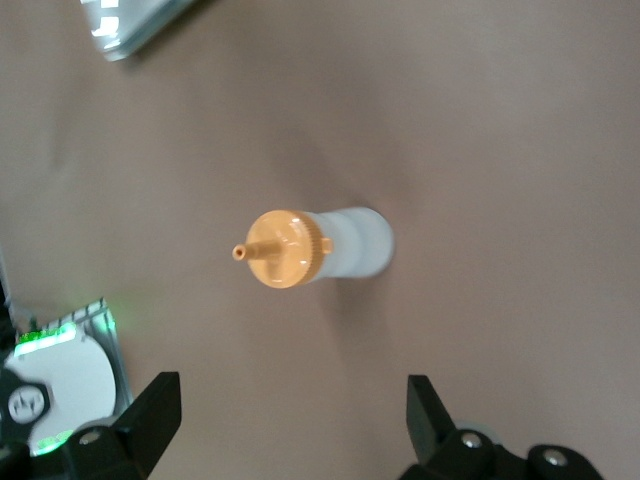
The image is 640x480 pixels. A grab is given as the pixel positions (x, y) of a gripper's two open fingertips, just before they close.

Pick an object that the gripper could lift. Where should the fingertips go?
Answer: [[284, 201], [287, 293]]

